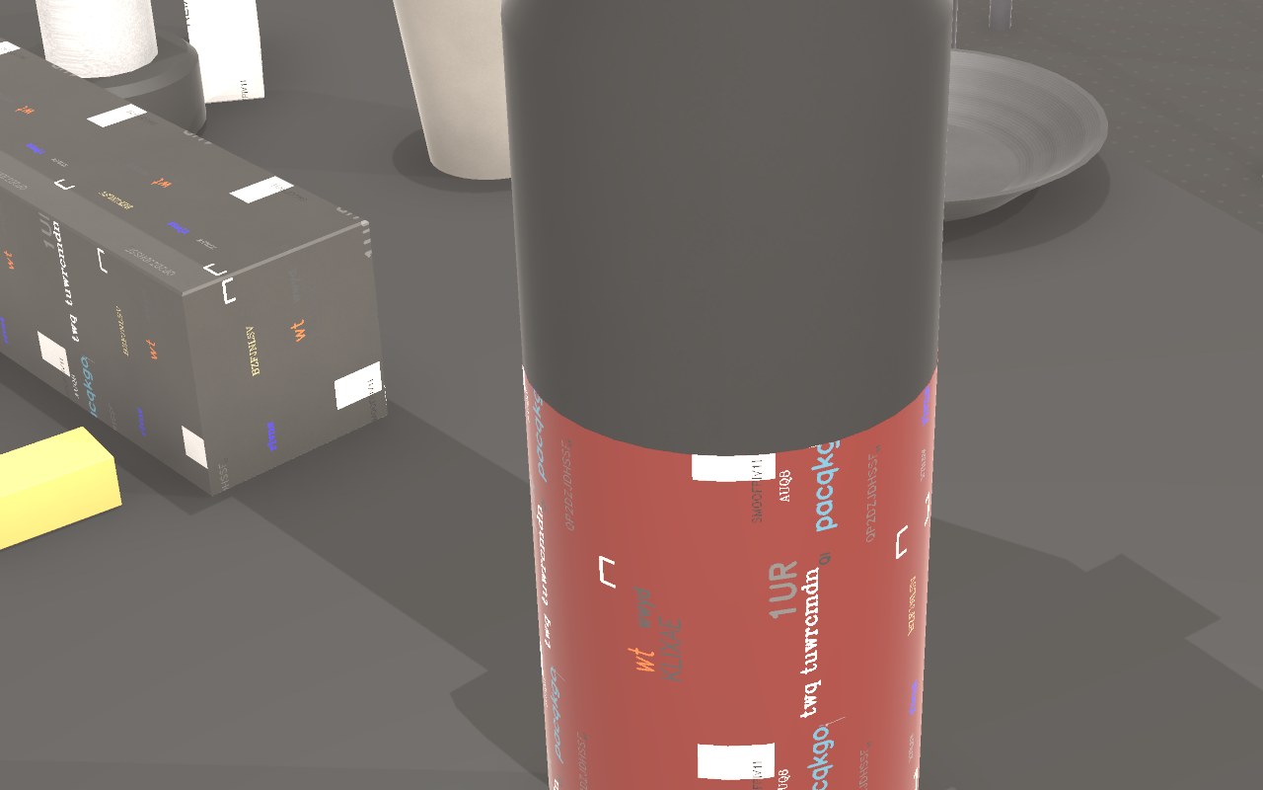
Question: Using depth, how far is point (635, 692) from the box at (178, 282) (m)? Digits only.
Answer: 0.272

Question: Need depth of the box at (178, 282) from the camera. Report lengths in m. Digits only.
Answer: 0.686

Question: Estimate the camera's range to point (119, 249). Report lengths in m. Digits only.
Answer: 0.707

Question: Depth of point (677, 551) from the viewer (m)? Digits only.
Answer: 0.451

Question: Which is farther from the spot the photo was taken from, point (635, 692) or point (101, 305)?
Answer: point (101, 305)

Question: From the camera's viewpoint, is point (719, 197) closer in than point (966, 652)?
Answer: Yes

